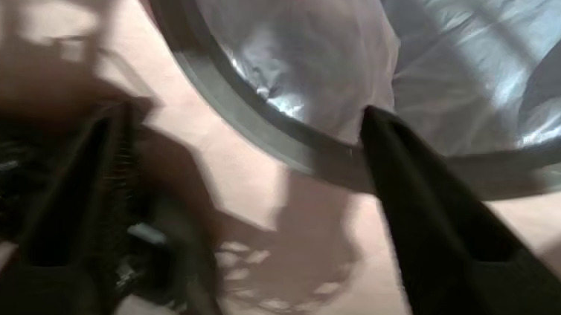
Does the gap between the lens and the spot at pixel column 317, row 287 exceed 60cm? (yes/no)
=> yes
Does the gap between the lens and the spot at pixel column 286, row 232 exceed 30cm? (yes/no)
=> yes
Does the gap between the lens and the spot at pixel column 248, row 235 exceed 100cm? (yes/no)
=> no
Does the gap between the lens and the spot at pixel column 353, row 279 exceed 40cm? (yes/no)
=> yes
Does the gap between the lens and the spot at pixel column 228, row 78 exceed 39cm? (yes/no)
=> no
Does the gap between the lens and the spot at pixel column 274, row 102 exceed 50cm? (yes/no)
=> no
